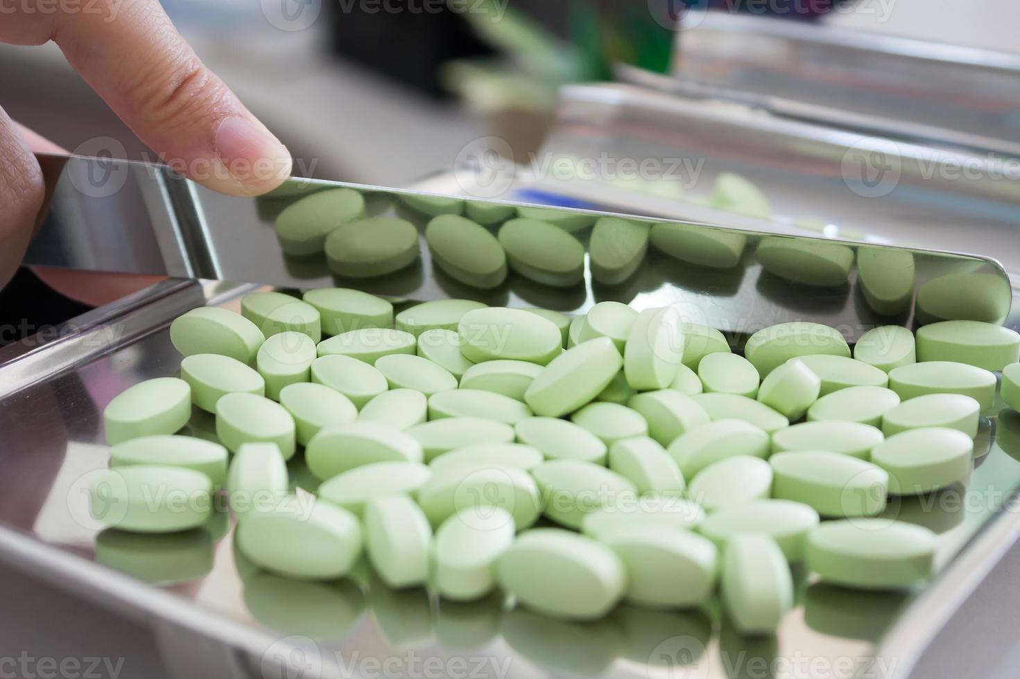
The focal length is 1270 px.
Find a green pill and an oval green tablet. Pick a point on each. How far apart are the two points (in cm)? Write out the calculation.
Green pill: pixel (871, 553), depth ≈ 16.2 cm
Oval green tablet: pixel (562, 574), depth ≈ 15.9 cm
Offset across the image ≈ 3.9 cm
Depth offset = 16.2 − 15.9 = 0.3 cm
Distance = √(offset across the image² + depth offset²) = √(3.9² + 0.3²) = 3.9 cm
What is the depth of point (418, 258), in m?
0.232
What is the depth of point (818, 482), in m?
0.176
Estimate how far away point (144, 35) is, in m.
0.225
